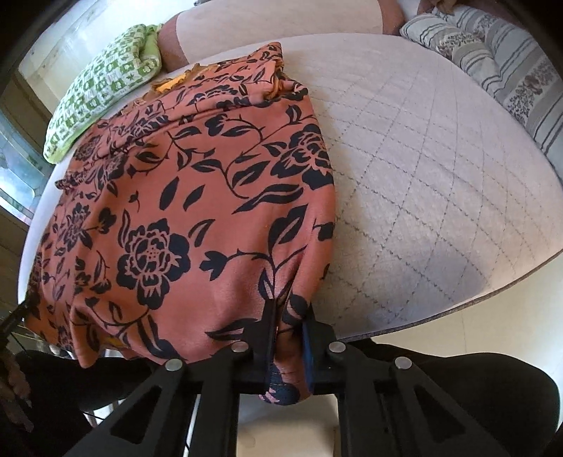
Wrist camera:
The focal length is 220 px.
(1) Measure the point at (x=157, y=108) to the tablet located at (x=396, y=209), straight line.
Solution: tablet not visible
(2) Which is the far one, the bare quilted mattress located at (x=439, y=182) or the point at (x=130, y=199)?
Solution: the point at (x=130, y=199)
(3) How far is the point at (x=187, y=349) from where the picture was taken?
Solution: approx. 5 in
